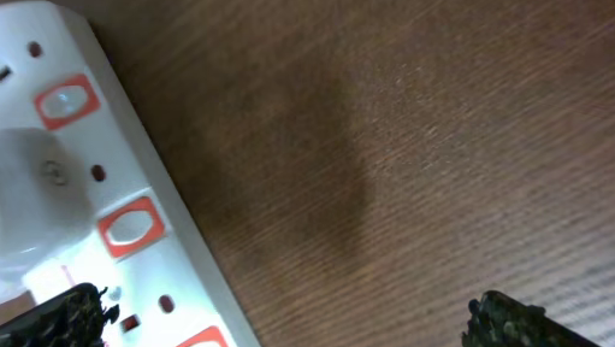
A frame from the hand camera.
Query: The spot at pixel (586, 72) or the spot at pixel (252, 29), farther from camera?
Result: spot at pixel (252, 29)
Query: At what distance from the camera does the spot at pixel (578, 89) appear? I need it in centimetres.
Result: 13.9
Query: In the actual world, the spot at pixel (388, 260) is how far from the spot at pixel (287, 154)? I need it in centimetres.
Result: 5.8
Query: The spot at pixel (104, 137) — depth? I need it in centimetres.
Result: 14.8
Query: How far does the spot at pixel (134, 270) lie from the point of view of this shot? I need it in centimetres.
Result: 14.6
Query: So how far away from us is the spot at pixel (388, 260) in this picture? I need it in centimetres.
Result: 15.4
